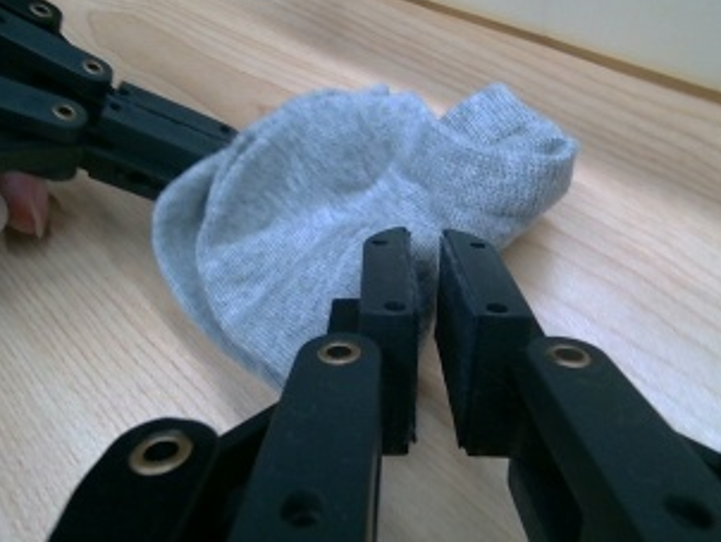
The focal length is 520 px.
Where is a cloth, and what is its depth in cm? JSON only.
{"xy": [349, 165], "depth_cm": 11.4}
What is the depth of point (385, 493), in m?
0.108
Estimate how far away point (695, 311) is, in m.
0.120
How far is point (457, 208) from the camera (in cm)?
10.3
